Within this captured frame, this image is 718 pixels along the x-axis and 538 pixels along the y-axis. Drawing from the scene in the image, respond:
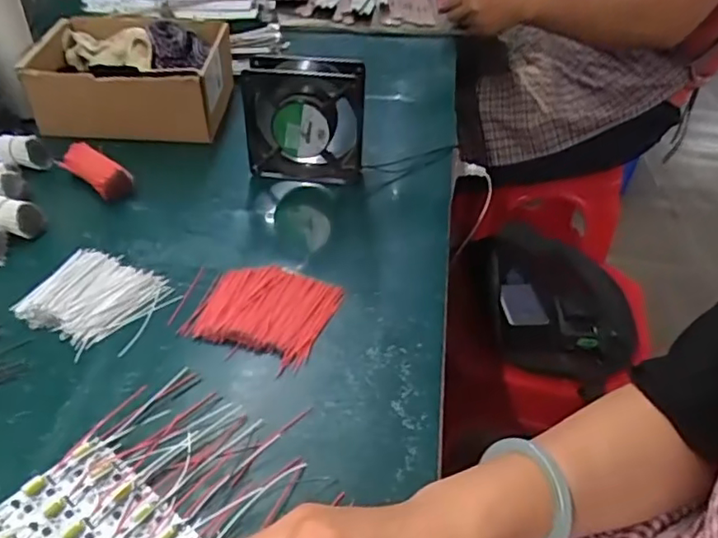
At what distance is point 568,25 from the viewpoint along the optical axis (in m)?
0.98

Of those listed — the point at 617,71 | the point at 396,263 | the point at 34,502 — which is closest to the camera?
the point at 34,502

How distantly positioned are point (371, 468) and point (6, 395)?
26.9 cm

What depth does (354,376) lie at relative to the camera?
44.3 cm

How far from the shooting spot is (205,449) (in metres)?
0.39

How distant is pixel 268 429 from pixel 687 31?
36.19 inches

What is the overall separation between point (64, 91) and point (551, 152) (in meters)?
0.82

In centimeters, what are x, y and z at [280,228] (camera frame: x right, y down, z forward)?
(-8.5, -4.3, 64.3)

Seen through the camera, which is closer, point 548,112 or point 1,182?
point 1,182

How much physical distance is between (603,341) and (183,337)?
537 mm

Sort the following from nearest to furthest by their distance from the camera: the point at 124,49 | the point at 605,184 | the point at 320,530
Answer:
the point at 320,530 < the point at 124,49 < the point at 605,184

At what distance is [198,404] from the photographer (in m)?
0.41

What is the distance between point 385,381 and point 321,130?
282mm

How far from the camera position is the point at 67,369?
435 mm

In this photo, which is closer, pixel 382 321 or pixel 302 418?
pixel 302 418

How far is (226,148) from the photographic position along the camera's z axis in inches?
27.22

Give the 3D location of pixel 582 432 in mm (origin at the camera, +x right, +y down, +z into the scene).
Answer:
(137, 102, 375)

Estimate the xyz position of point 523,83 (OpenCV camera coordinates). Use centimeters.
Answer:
(28.9, -32.7, 111.9)

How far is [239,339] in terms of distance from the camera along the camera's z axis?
1.521 ft

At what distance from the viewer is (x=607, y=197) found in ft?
4.09

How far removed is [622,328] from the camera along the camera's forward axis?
0.77 m

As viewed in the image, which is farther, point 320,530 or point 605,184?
point 605,184

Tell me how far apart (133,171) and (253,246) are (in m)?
0.16
